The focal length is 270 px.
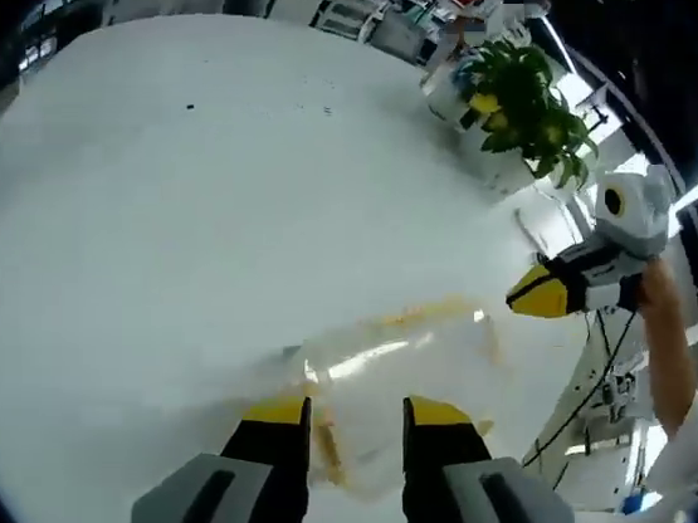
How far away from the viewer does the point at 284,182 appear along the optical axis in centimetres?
27.5

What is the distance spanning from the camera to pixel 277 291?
0.219 m

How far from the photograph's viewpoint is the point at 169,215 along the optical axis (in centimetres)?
20.1

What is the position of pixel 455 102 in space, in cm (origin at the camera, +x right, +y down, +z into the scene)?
(26.9, -41.5, 55.8)

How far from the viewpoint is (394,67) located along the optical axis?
0.689 m

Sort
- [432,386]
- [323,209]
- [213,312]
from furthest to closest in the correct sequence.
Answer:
[323,209] → [432,386] → [213,312]

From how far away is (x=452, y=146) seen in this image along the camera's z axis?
0.538 m

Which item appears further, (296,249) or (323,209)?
(323,209)

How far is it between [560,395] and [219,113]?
2.394ft

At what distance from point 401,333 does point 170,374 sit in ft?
0.695

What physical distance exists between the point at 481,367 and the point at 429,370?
0.088 meters

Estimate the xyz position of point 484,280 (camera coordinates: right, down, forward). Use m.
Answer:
(0.201, 0.027, 0.359)

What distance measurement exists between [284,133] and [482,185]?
16.83 inches

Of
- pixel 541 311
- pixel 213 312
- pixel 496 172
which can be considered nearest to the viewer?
pixel 541 311

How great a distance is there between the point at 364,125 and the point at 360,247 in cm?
24.6

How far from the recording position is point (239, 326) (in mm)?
192

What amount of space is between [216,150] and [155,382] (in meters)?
0.240

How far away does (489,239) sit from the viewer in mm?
421

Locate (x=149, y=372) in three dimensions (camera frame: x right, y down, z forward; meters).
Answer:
(-0.149, 0.079, 0.142)

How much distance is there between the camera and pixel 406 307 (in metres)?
0.272

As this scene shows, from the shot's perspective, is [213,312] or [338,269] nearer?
[213,312]

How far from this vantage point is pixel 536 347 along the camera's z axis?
35.7 centimetres

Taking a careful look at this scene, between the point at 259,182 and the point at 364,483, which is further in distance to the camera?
the point at 259,182
